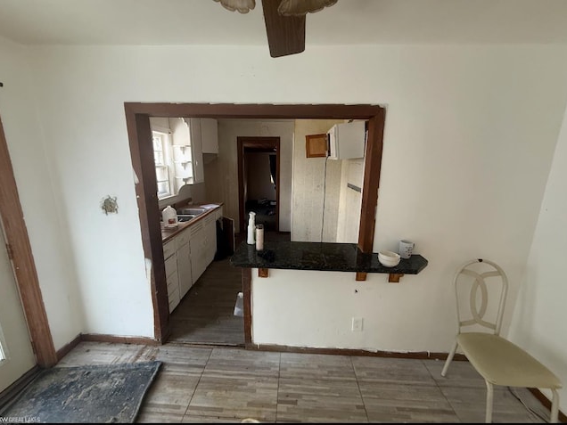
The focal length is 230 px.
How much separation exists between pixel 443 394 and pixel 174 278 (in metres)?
2.47

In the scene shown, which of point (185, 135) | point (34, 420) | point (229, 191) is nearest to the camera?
point (34, 420)

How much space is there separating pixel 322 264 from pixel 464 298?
117 centimetres

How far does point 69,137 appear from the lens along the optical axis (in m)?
1.62

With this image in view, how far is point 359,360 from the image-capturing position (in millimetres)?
1846

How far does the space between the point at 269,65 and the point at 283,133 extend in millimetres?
3268

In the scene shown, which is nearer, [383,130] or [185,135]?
[383,130]

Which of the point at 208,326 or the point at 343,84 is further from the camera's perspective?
the point at 208,326

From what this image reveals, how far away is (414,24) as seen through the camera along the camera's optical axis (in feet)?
4.02

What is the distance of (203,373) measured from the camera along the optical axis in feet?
5.60

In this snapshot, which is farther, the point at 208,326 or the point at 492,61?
the point at 208,326

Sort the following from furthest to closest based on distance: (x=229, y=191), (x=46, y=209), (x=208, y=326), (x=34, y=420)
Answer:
1. (x=229, y=191)
2. (x=208, y=326)
3. (x=46, y=209)
4. (x=34, y=420)

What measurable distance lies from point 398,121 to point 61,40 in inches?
88.6

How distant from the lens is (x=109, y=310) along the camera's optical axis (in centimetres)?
192

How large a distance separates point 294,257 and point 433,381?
1373 mm

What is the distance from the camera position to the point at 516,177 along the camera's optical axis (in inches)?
60.5

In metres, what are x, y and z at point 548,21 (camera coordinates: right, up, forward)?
(1.38, 0.99, 1.18)

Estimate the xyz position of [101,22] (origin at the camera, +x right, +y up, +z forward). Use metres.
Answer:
(-1.01, 1.05, 1.25)

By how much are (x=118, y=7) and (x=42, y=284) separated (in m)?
1.88

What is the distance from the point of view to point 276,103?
1517 millimetres

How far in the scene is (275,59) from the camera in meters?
1.48

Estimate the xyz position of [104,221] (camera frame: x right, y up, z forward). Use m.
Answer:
(-1.39, -0.07, 1.76)

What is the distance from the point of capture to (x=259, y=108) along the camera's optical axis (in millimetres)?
1523
